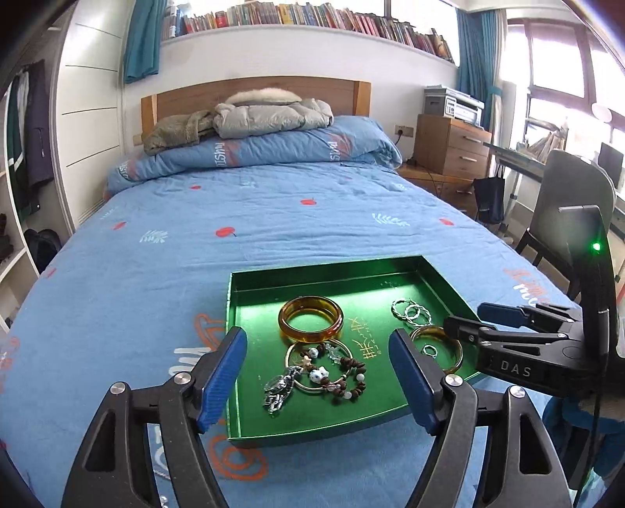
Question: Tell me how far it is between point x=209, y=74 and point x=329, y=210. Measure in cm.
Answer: 138.6 centimeters

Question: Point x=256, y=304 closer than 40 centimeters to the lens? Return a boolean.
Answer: true

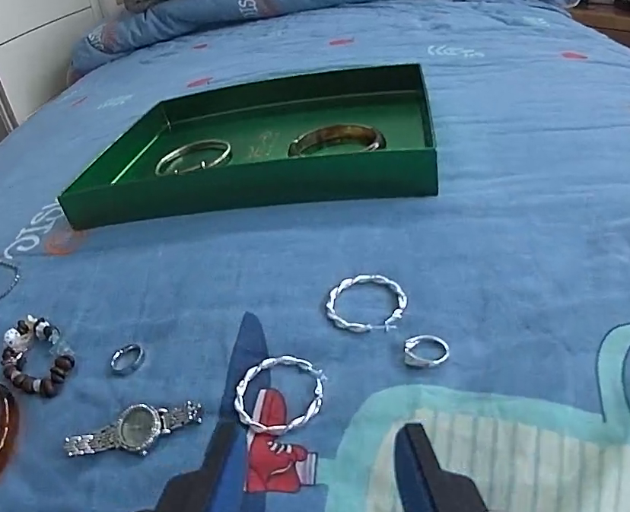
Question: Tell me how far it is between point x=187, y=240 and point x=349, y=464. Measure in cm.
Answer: 19.5 centimeters

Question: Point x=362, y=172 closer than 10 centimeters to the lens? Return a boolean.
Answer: false

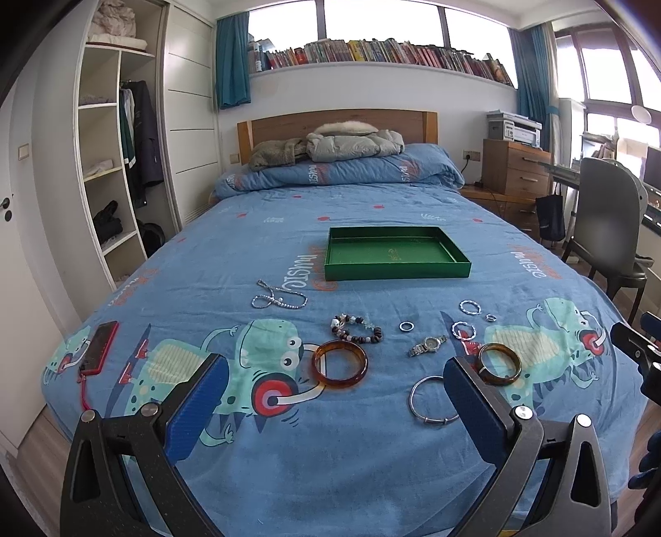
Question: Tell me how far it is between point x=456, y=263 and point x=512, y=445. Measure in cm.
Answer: 46.1 centimeters

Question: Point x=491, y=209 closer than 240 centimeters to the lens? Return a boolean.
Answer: true

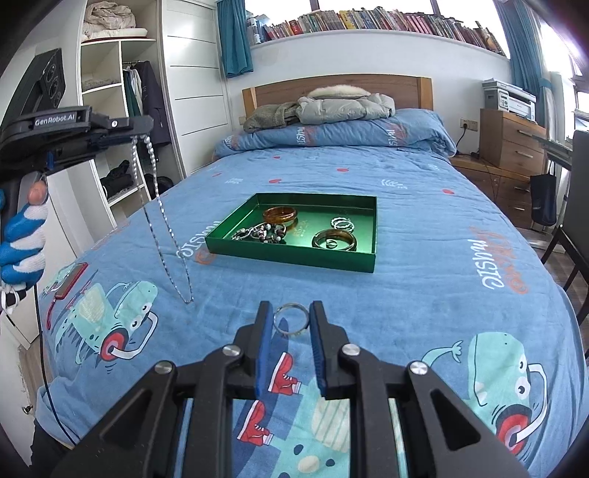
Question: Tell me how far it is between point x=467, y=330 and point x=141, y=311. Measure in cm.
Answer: 47.5 centimeters

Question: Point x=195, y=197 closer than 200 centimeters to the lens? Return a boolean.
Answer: true

